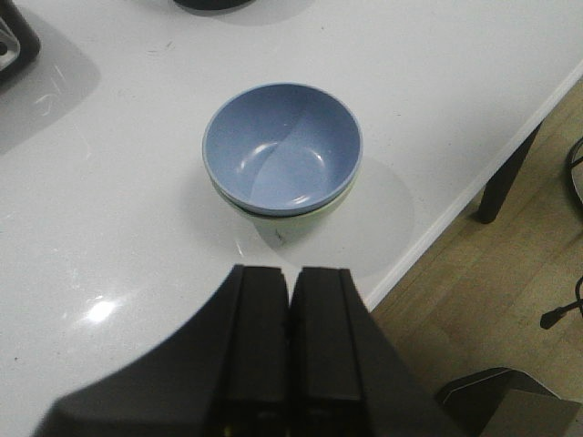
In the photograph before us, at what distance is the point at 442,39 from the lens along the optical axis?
0.53 m

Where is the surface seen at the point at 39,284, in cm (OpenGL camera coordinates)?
(-22.4, -7.6, -39.9)

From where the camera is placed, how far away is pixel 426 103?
0.48 metres

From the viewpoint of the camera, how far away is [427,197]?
0.41 m

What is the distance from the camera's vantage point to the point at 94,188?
0.45 m

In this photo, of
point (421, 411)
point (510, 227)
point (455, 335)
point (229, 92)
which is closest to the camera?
point (421, 411)

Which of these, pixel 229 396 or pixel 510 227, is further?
pixel 510 227

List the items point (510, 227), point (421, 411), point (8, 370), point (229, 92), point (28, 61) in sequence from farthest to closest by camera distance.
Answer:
point (510, 227) → point (28, 61) → point (229, 92) → point (8, 370) → point (421, 411)

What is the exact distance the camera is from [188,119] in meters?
0.49

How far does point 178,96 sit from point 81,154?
0.402 feet

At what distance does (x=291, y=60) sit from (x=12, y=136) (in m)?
0.33

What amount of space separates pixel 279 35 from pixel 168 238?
0.973 ft

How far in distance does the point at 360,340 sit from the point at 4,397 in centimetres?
37.8

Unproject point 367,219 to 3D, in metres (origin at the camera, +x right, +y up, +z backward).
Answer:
(0.069, -0.020, -0.408)

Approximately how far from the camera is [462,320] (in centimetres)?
114.0

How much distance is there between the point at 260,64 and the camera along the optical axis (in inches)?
20.95

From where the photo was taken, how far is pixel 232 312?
0.301ft

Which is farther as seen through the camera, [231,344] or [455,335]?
[455,335]

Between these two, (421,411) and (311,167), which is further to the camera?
(311,167)

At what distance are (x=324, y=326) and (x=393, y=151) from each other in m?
0.38

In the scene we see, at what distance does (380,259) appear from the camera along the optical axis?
0.39 m

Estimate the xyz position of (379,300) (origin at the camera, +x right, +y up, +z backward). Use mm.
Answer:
(72, -85, -371)

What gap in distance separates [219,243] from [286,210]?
0.10 metres
